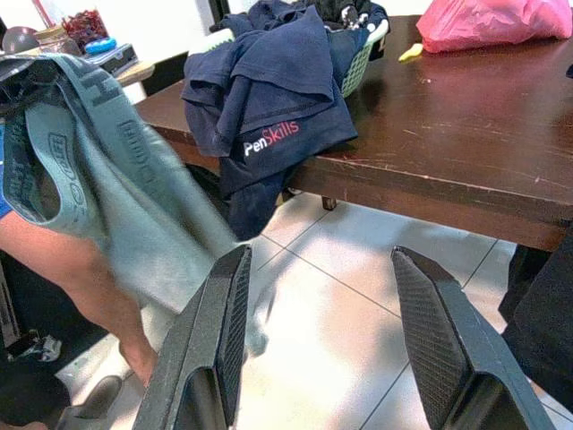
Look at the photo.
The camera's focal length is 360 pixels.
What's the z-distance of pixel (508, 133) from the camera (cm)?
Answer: 40.2
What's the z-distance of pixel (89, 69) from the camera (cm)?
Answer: 27.6
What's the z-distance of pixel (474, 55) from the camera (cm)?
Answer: 60.1
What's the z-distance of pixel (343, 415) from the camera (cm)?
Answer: 82.1
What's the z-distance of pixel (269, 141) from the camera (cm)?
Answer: 42.5
